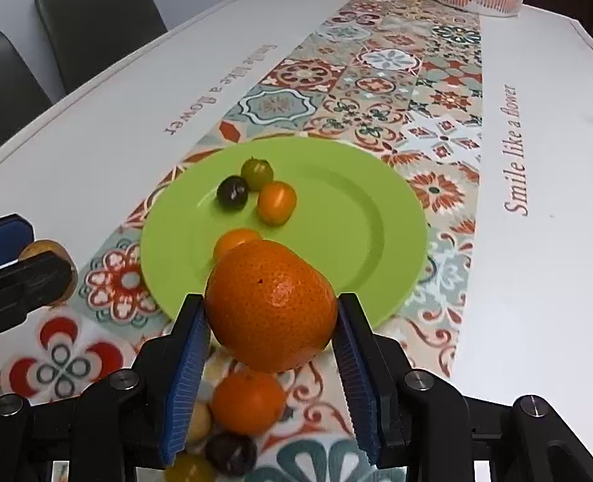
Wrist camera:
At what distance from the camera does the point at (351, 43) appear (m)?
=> 0.592 meters from the camera.
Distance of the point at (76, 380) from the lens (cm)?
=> Estimated at 23.9 centimeters.
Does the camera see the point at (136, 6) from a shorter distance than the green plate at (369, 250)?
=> No
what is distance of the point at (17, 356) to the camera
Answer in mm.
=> Looks like 247 millimeters.
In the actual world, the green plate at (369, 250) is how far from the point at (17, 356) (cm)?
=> It comes to 28.8 centimeters.
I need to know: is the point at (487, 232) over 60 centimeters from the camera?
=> No
